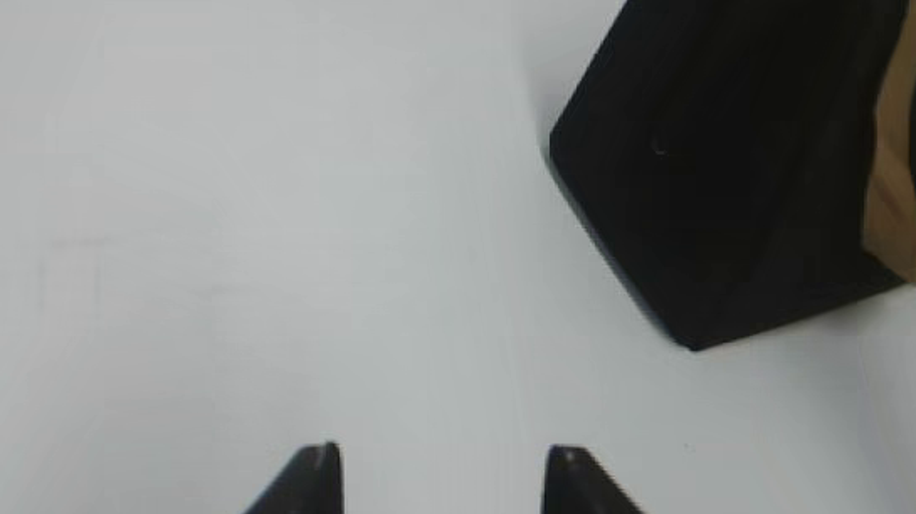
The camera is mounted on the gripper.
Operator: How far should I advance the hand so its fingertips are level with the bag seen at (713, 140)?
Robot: approximately 0.222 m
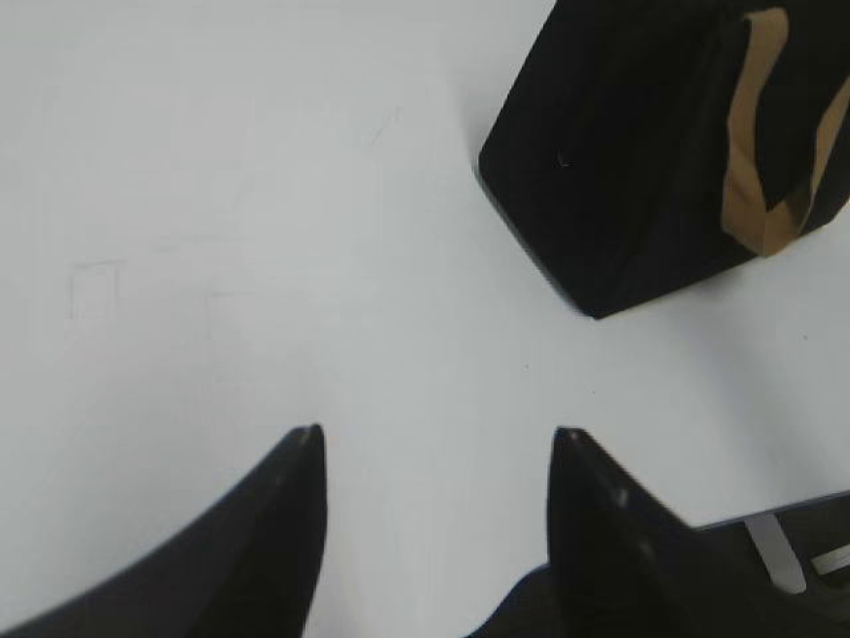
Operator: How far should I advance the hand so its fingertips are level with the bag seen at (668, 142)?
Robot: approximately 0.198 m
